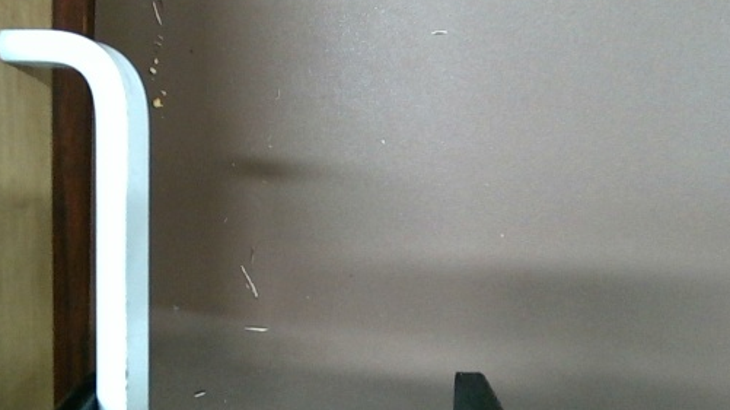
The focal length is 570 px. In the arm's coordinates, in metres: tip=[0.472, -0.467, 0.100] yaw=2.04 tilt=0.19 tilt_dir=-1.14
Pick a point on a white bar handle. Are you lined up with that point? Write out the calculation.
White bar handle: pixel (121, 113)
Where the gripper would land: (346, 282)
Gap right in the image ~ -0.030 m
Gap up in the image ~ 0.079 m
Image right, in the arm's axes = (cos(yaw), sin(yaw)) = (cos(2.04), sin(2.04)) = (-0.452, 0.892)
Image up, in the arm's axes = (-sin(yaw), cos(yaw)) = (-0.892, -0.452)
Move = gap right * image right + gap up * image up = -0.030 * (-0.452, 0.892) + 0.079 * (-0.892, -0.452) = (-0.057, -0.062) m
Target = tip + move = (0.472, -0.467) + (-0.057, -0.062) = (0.415, -0.529) m
Distance to move = sqrt((-0.057)**2 + (-0.062)**2) = 0.084 m
Lined up (within 0.02 m)? 0.084 >= 0.02, so no
